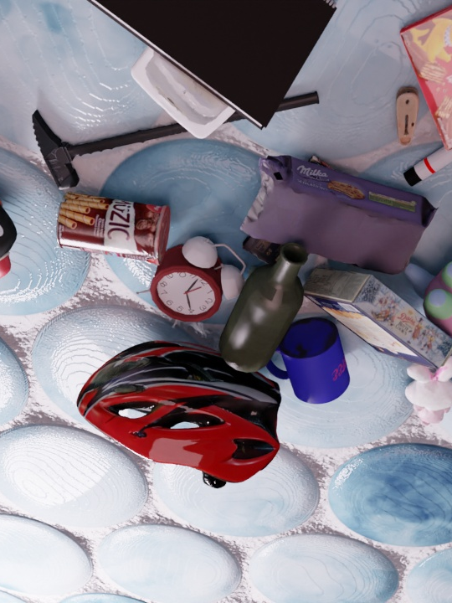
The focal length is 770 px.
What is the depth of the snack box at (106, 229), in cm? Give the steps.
Opposite edges: (57, 219), (169, 235)
Real span across the view ≈ 13.4 cm
Span in the image = √((169 - 57)² + (235 - 219)²) = 113 px
Depth = focal length · real span / span in the image = 770 · 13.4 / 113 = 91.3 cm
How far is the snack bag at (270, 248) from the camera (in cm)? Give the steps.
Opposite edges: (321, 159), (254, 256)
Real span across the view ≈ 14.0 cm
Span in the image = √((321 - 254)² + (256 - 159)²) = 118 px
Depth = focal length · real span / span in the image = 770 · 14.0 / 118 = 91.4 cm
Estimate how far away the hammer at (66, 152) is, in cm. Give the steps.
Opposite edges: (33, 123), (320, 101)
Real span across the view ≈ 31.9 cm
Span in the image = √((320 - 33)² + (123 - 101)²) = 288 px
Depth = focal length · real span / span in the image = 770 · 31.9 / 288 = 85.3 cm
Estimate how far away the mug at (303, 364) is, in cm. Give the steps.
Opposite edges: (310, 317), (310, 404)
Real span across the view ≈ 11.4 cm
Span in the image = 404 - 317 = 87 px
Depth = focal length · real span / span in the image = 770 · 11.4 / 87 = 100.9 cm
